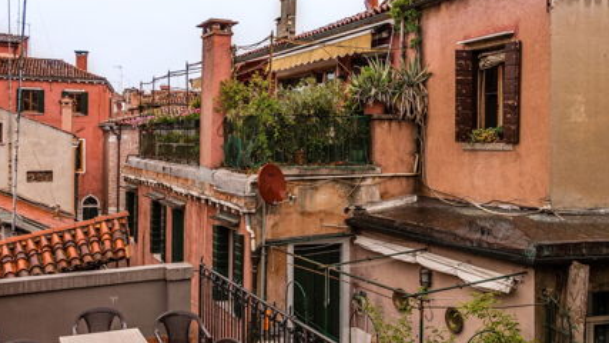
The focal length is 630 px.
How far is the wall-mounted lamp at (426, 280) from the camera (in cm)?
1027.3
